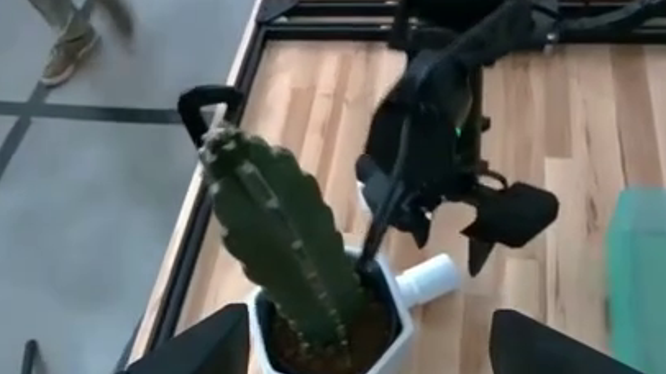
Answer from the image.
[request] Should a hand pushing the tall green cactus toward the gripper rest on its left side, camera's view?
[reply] yes
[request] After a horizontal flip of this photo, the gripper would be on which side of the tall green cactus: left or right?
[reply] left
